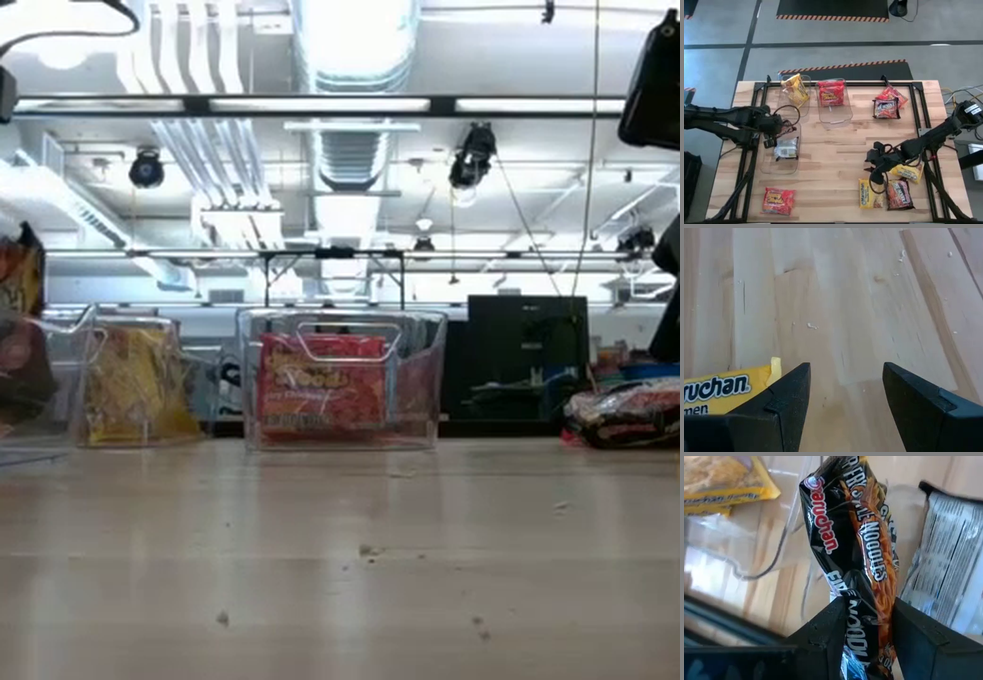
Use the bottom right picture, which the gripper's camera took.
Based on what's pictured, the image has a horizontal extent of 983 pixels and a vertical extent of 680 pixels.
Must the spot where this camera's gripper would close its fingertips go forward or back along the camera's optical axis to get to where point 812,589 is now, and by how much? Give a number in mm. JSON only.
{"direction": "forward", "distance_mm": 160}

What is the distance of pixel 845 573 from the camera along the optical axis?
9.5 centimetres

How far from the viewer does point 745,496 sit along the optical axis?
0.255m

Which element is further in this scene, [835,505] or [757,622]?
[757,622]

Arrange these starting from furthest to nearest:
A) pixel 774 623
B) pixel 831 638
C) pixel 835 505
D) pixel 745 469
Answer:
pixel 774 623, pixel 745 469, pixel 835 505, pixel 831 638

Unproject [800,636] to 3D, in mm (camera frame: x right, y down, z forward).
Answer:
(-10, 22, 65)

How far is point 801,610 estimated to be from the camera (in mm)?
276

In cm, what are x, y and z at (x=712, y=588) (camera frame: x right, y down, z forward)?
(-18.2, 3.2, 31.8)

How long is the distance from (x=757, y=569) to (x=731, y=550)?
51 millimetres

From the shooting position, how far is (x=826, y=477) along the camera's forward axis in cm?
9.6

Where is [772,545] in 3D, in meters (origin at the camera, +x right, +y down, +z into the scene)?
(-0.082, -0.030, 0.278)

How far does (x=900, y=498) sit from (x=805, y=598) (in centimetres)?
17.2

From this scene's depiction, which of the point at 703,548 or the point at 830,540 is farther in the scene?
the point at 703,548

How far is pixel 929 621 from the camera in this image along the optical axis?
7.3 centimetres

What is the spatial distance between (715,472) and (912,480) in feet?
0.707

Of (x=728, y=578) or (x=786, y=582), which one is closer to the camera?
(x=786, y=582)

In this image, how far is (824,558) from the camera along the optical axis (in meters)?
0.098

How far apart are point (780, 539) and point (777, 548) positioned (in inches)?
0.52

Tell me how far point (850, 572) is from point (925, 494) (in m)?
0.172

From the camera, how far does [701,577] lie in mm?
323

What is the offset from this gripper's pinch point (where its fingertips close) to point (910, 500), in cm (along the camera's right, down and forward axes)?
(6.7, -9.5, 11.1)

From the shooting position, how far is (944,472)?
0.674 ft

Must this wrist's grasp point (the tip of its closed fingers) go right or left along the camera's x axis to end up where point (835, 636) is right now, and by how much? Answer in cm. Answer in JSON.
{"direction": "left", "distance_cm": 1.8}

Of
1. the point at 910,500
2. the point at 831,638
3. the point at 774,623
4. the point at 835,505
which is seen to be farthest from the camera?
the point at 774,623

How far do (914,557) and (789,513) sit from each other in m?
0.165

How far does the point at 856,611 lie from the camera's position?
3.67 inches

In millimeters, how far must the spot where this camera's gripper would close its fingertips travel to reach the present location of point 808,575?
167
